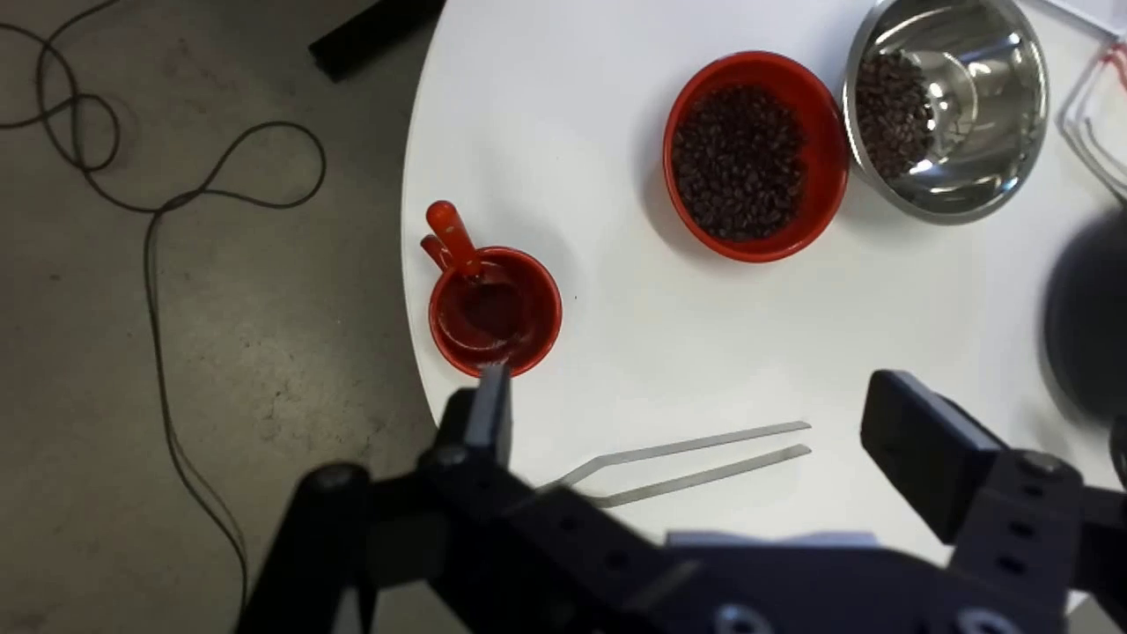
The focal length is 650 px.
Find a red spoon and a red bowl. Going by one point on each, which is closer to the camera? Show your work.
Red spoon: pixel (453, 233), depth ≈ 35.6 cm
Red bowl: pixel (825, 173), depth ≈ 52.5 cm
Comparison: 35.6 < 52.5
Answer: red spoon
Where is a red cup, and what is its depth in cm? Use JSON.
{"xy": [548, 304], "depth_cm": 46.3}
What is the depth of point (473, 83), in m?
0.501
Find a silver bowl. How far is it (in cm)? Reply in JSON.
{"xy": [1005, 132], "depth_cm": 54.8}
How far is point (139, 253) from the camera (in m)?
1.127
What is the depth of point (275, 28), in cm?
113.4
